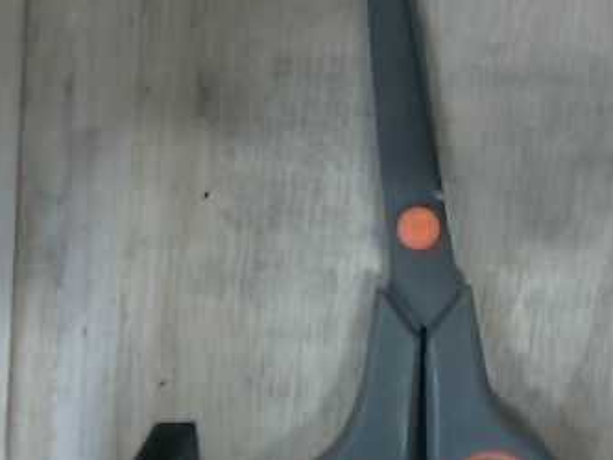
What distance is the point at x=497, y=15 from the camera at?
That's 18.9 centimeters.

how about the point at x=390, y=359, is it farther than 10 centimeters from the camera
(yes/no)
Yes.

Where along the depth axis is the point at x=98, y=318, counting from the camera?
It's 19.6 centimeters away.

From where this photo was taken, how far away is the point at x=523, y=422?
I'd say 20.6 centimeters.

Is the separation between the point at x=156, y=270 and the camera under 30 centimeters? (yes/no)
Yes.

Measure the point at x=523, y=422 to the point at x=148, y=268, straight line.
Around 9.7 centimeters, point to point.

